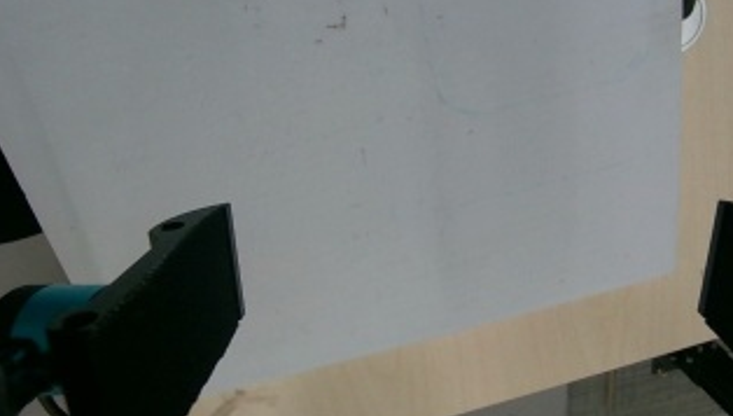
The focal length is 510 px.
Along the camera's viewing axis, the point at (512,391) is 52.8 centimetres out.
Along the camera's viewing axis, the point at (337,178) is 39.6 centimetres out.
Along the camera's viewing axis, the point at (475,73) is 37.4 centimetres out.
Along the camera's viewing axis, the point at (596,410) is 161.7 centimetres out.
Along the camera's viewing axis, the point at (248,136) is 37.7 centimetres out.
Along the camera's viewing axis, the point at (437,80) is 37.3 centimetres out.
